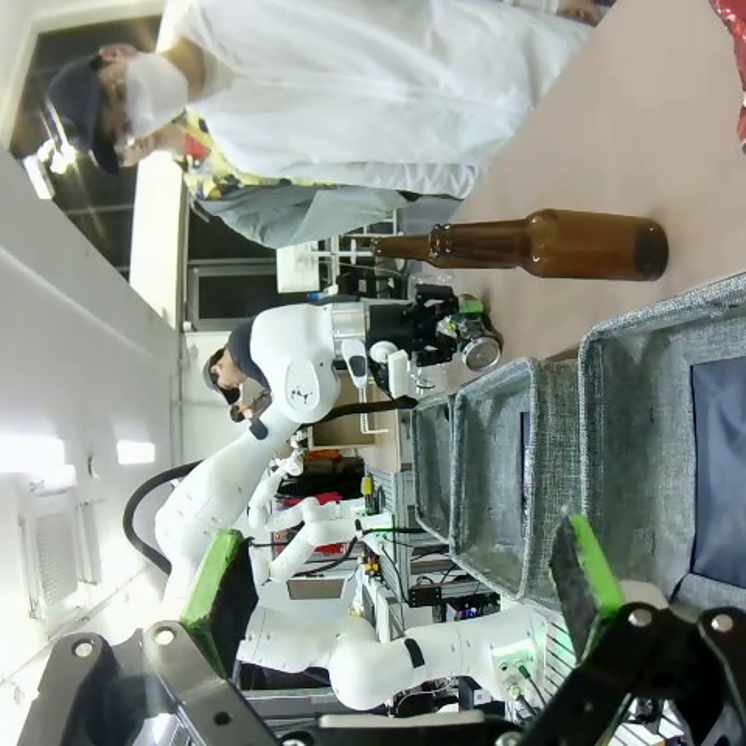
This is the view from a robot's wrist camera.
Estimate the brown bottle at (557, 241)'s real width, not how big it looks in the image. Round it. Spell it out.

five centimetres

Tell me the distance from the camera to the brown bottle at (557, 241). Round it. Spell it out.

forty centimetres

